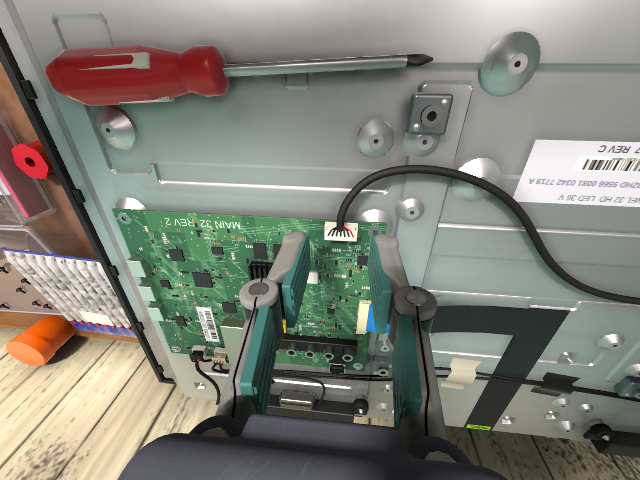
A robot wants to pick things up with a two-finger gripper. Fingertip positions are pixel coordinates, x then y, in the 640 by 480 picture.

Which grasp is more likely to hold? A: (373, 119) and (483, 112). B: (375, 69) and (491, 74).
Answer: A

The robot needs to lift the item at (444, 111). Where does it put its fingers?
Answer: [[385, 126], [464, 126]]

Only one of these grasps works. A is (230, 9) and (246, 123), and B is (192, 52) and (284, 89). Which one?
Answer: A

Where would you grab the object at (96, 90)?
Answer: [[228, 18], [244, 116]]

